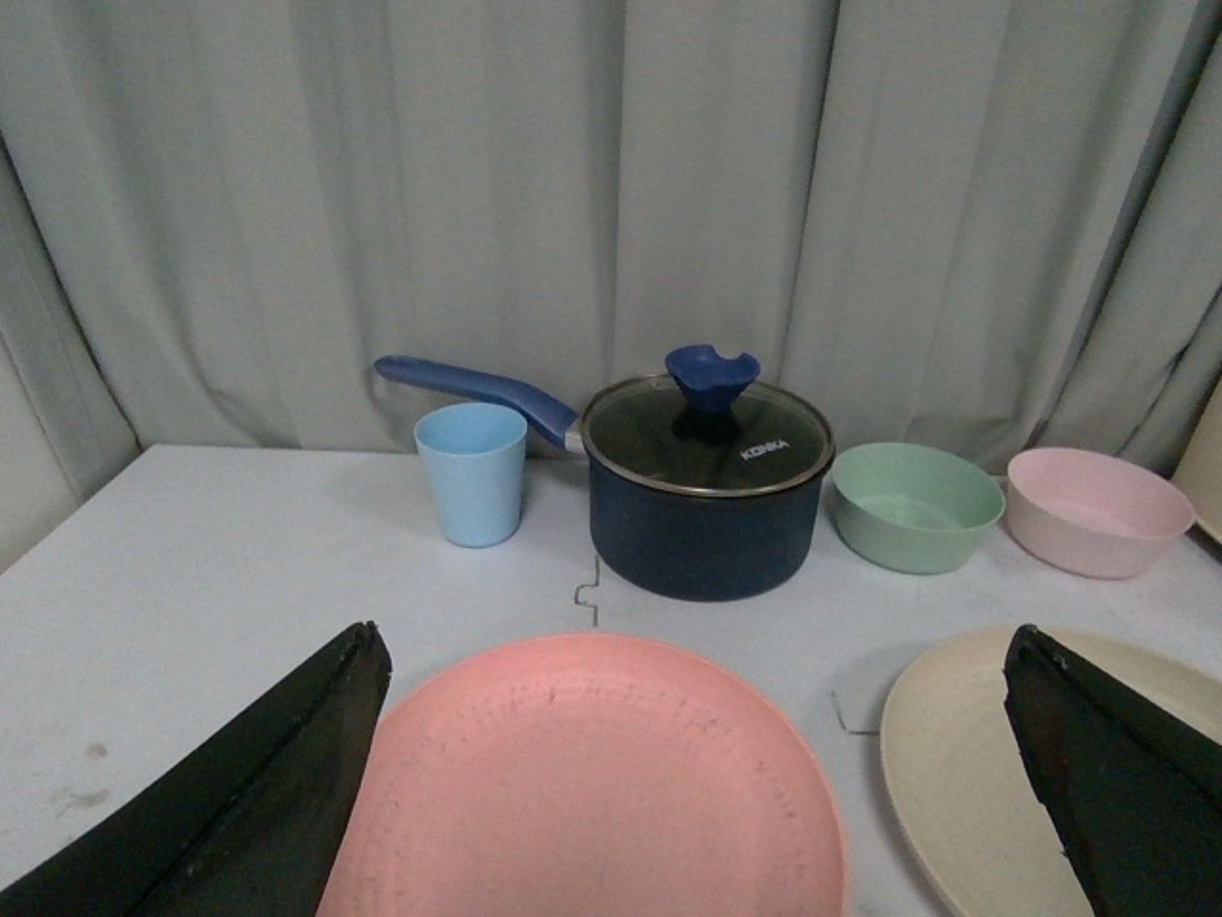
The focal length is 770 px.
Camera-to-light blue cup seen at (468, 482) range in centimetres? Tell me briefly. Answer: Somewhere near 51.2 cm.
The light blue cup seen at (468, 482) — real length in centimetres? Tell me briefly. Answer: Around 10.3 cm, longest side.
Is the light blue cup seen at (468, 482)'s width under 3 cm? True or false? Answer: false
